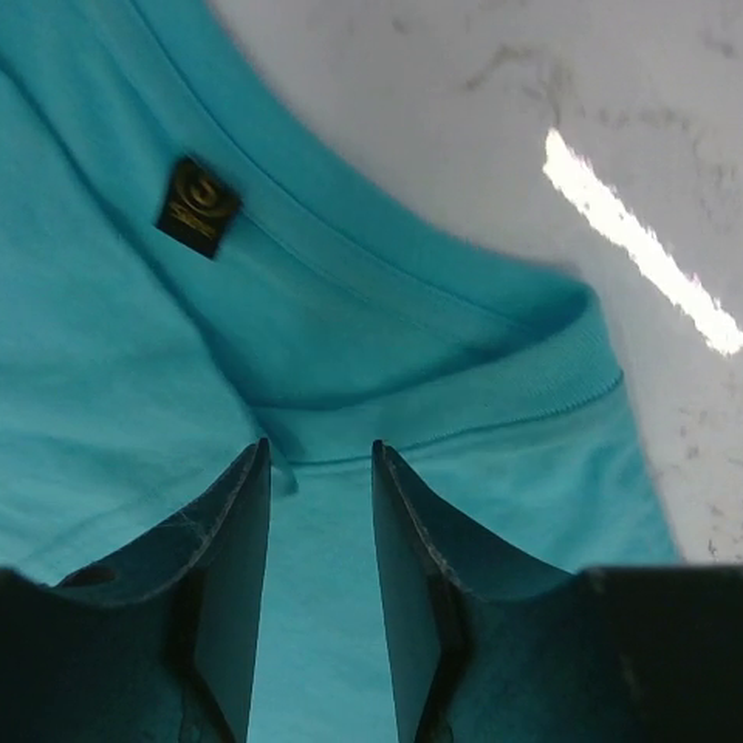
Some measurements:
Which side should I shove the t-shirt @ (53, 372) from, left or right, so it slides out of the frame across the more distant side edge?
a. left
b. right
a.
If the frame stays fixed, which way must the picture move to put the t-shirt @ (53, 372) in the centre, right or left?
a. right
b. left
a.
